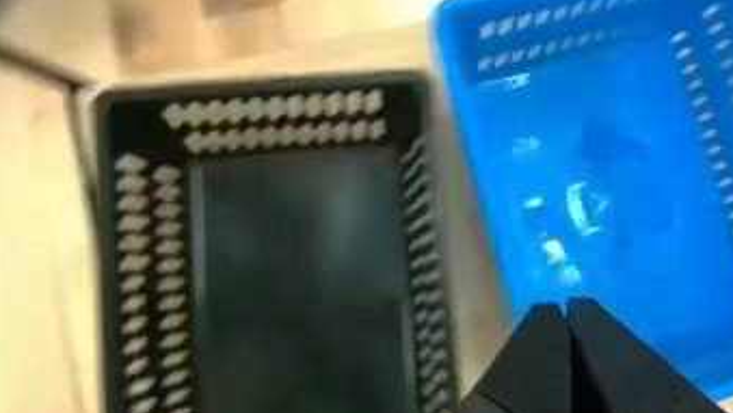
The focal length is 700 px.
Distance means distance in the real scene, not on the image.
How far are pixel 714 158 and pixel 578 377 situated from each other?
0.224 meters

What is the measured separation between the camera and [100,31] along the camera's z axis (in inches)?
13.93

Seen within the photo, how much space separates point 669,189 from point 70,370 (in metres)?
0.274

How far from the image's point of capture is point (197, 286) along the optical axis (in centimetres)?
29.2

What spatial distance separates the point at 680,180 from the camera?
280 mm

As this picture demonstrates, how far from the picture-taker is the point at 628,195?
0.929 ft

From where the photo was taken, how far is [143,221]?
26.1 cm

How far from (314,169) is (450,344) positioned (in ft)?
0.323

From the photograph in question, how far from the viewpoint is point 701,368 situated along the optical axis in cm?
23.8

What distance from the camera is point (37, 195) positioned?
345 millimetres

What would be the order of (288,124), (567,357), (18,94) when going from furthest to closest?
(18,94) > (288,124) > (567,357)

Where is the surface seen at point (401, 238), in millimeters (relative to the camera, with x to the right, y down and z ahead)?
(15, 13, 288)

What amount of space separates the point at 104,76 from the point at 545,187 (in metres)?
0.212

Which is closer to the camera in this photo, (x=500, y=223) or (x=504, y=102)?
(x=500, y=223)

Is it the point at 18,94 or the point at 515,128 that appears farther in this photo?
the point at 18,94

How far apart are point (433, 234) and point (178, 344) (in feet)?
0.349

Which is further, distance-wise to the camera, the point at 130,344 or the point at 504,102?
the point at 504,102

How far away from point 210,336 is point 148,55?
0.468ft

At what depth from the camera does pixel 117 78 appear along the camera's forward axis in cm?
35.0

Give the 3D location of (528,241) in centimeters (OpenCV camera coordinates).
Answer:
(6.8, 1.4, 28.4)

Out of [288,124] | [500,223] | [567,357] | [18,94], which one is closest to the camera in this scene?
[567,357]

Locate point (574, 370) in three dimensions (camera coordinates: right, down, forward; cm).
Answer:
(2.5, 2.0, 8.2)

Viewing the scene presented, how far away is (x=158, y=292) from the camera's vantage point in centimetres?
26.6
